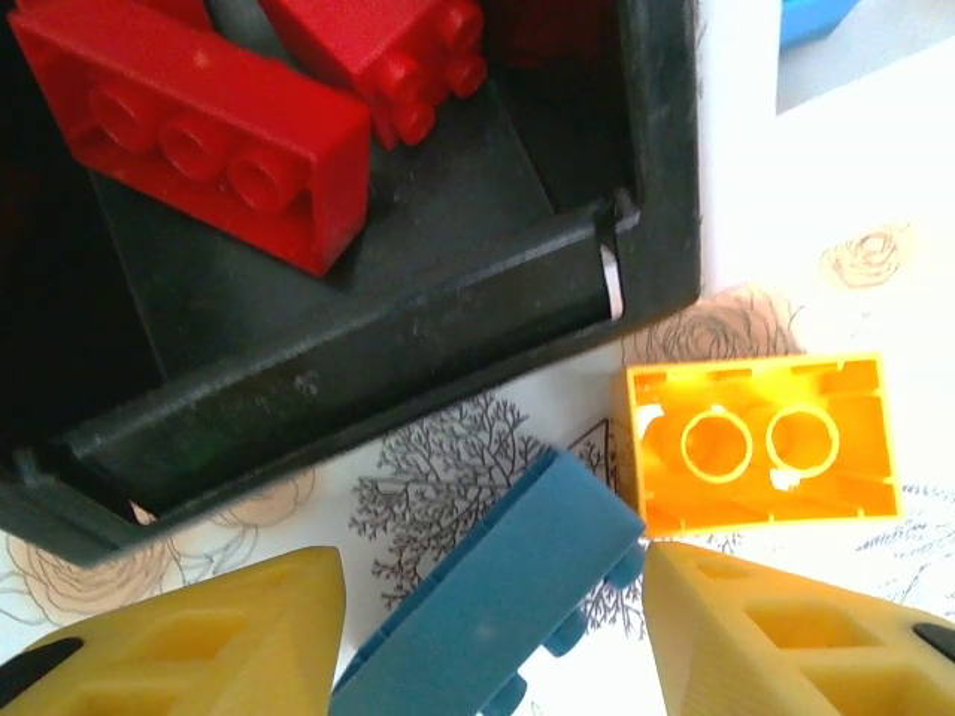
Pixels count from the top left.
A sideways reach starts at the orange-yellow lego at (x=767, y=440) and ends at the blue lego at (x=502, y=597). Which image direction is that, right or left? left
From the camera's view, which of right or left makes the statement 'the orange-yellow lego at (x=767, y=440) lies to the ___ of the blue lego at (x=502, y=597)' untrue? left
